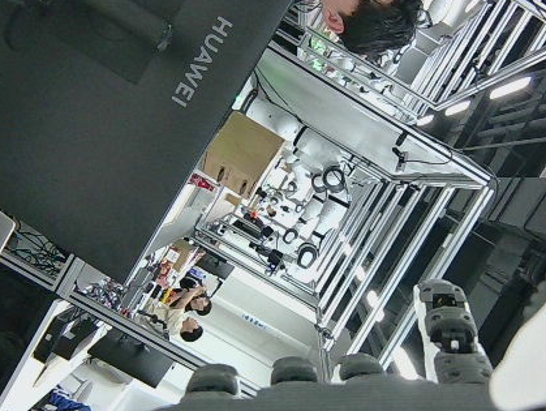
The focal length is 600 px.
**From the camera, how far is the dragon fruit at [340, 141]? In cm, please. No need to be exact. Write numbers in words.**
can't see any dragon fruit

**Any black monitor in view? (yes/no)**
yes

